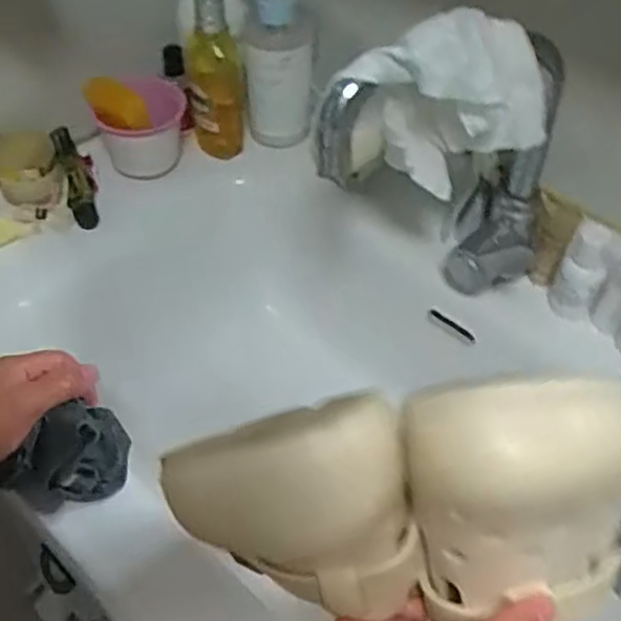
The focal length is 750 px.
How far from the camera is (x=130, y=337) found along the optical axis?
2.312ft

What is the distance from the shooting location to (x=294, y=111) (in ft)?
2.383

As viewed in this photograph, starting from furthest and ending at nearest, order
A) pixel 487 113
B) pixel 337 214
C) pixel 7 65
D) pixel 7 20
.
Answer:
pixel 337 214 > pixel 7 65 > pixel 7 20 > pixel 487 113

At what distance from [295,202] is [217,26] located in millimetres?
177

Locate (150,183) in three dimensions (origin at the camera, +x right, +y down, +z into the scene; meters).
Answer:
(-0.154, -0.122, 0.717)

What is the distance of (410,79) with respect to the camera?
0.466 meters

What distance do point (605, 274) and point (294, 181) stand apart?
305 mm

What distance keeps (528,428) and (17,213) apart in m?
0.532

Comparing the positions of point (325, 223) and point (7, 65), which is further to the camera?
point (325, 223)

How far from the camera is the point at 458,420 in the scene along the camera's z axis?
283mm

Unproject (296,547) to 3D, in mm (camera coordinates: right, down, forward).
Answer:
(-5, 89, 283)

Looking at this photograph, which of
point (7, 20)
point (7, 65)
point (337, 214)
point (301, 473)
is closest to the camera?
point (301, 473)

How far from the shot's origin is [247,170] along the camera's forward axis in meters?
0.740

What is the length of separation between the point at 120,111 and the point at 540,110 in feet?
1.253

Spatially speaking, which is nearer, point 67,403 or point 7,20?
point 67,403

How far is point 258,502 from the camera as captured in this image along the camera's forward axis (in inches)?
10.85

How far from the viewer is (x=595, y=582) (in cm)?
34.5

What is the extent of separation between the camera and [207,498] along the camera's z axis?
281 mm

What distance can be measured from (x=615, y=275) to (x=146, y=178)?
42.2cm

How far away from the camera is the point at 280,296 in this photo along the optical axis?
2.434 feet

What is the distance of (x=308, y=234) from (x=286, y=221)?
2.5 cm

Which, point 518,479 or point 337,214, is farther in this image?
point 337,214

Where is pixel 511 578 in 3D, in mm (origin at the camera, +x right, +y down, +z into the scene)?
(88, 117, 333)
